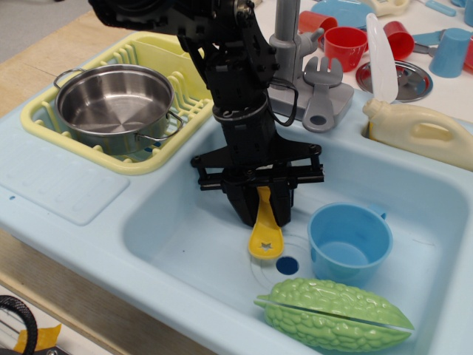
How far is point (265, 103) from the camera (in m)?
0.309
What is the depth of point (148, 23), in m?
0.243
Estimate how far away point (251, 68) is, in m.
0.298
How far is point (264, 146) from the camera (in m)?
0.325
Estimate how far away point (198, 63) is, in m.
0.300
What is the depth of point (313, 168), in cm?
33.9
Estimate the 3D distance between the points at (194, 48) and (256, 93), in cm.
5.1
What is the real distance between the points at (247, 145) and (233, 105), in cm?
3.4
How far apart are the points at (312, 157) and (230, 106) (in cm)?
7.3
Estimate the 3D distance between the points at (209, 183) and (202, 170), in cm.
1.3
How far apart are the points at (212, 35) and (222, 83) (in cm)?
4.1
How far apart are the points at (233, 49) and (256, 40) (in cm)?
2.4
